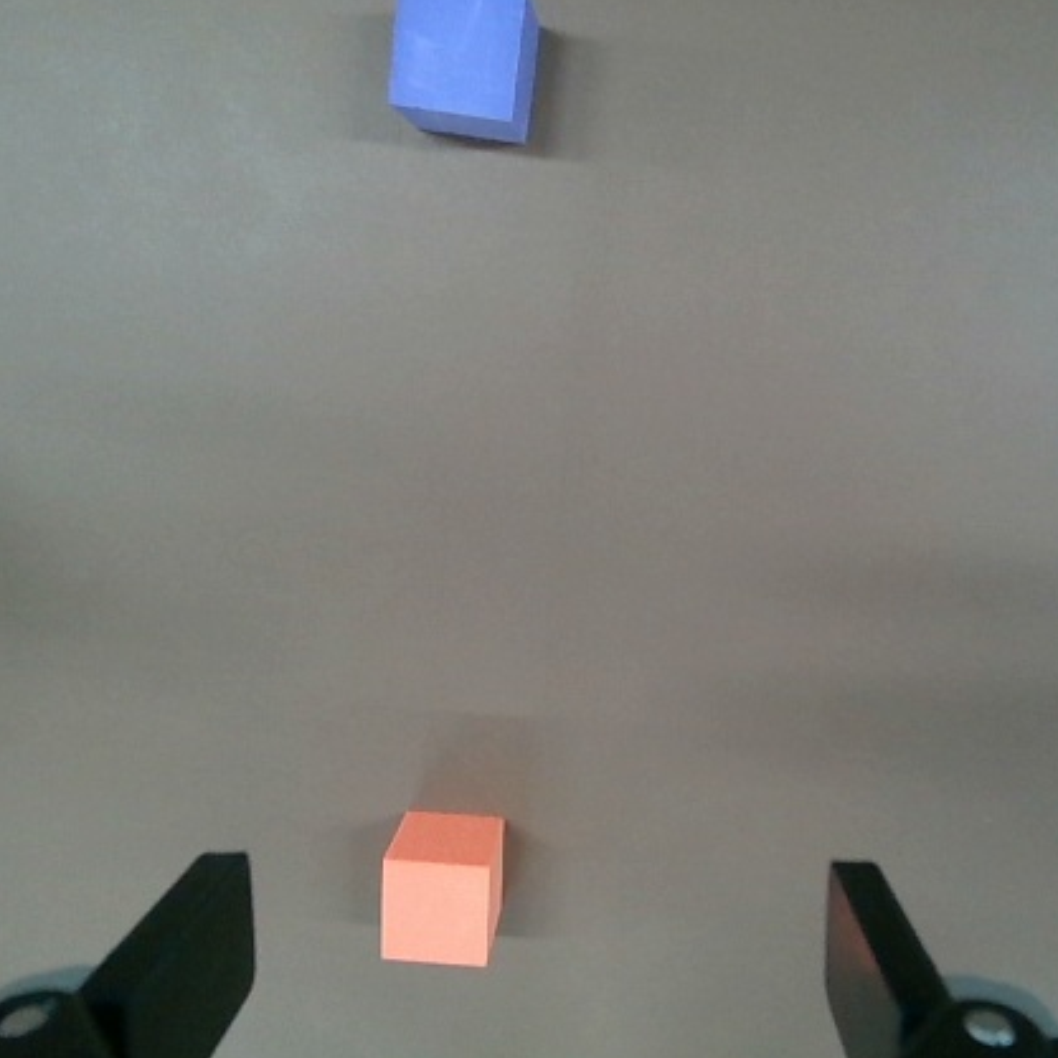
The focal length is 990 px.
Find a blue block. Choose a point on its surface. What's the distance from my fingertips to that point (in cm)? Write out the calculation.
Where the fingertips would meet: at (548, 879), depth ≈ 16.4 cm
Blue block: at (463, 34), depth ≈ 45.3 cm
Forward = object depth - fingertip depth = 45.3 - 16.4 = 28.9 cm
Right of the fingertips ≈ -5.9 cm
Down from the fingertips ≈ -28.6 cm
Total distance = √(forward² + right² + down²) = √(28.9² + (-5.9)² + (-28.6)²) = 41.1 cm
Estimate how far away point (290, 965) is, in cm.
62.0
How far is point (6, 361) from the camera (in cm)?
54.6
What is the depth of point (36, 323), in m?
0.54
